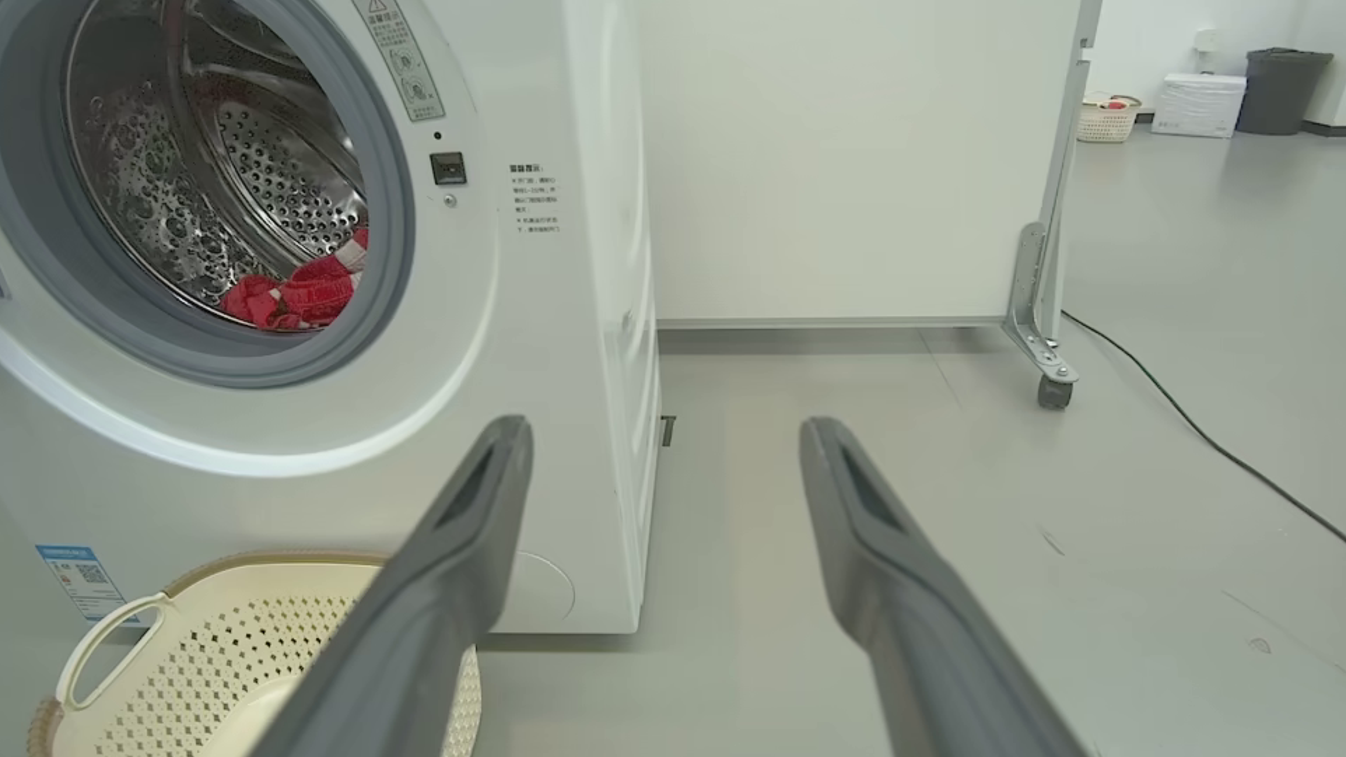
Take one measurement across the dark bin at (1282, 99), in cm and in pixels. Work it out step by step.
Physical size ~ 30.2 cm
Edge pixels: (1277, 135), (1291, 49)
Apparent size = sqrt((1291 - 1277)**2 + (135 - 49)**2) = 87 px
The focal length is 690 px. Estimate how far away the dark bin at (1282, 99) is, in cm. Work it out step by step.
Distance from the camera = focal length * physical size / apparent size = 690 * 30.2 / 87 = 239.5 cm
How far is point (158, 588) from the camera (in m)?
0.665
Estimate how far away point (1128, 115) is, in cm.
262.6
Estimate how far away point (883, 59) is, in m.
0.931
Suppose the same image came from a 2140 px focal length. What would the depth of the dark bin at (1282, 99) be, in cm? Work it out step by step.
Distance from the camera = focal length * physical size / apparent size = 2140 * 30.2 / 87 = 742.9 cm
